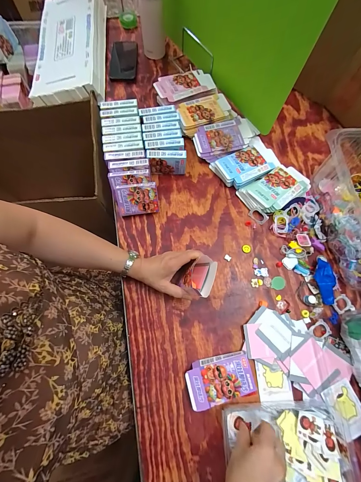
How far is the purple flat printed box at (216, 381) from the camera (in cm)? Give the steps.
Edge pixels: (187, 390), (252, 372)
Physical size ≈ 12.5 cm
Apparent size = √((252 − 187)² + (390 − 372)²) = 67 px
Focal length ≈ 230 px
Distance = focal length × physical size / apparent size = 230 × 12.5 / 67 = 42.9 cm
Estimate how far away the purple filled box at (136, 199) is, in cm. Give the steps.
Edge pixels: (116, 202), (157, 196)
Physical size ≈ 9.5 cm
Apparent size = √((157 − 116)² + (202 − 196)²) = 41 px
Distance = focal length × physical size / apparent size = 230 × 9.5 / 41 = 53.3 cm
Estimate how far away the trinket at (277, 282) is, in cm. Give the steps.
Edge pixels: (270, 283), (285, 283)
Physical size ≈ 3.3 cm
Apparent size = 285 − 270 = 15 px
Distance = focal length × physical size / apparent size = 230 × 3.3 / 15 = 50.6 cm
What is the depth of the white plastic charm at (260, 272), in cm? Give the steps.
Edge pixels: (253, 272), (268, 272)
Physical size ≈ 3.2 cm
Apparent size = 268 − 253 = 15 px
Distance = focal length × physical size / apparent size = 230 × 3.2 / 15 = 49.1 cm
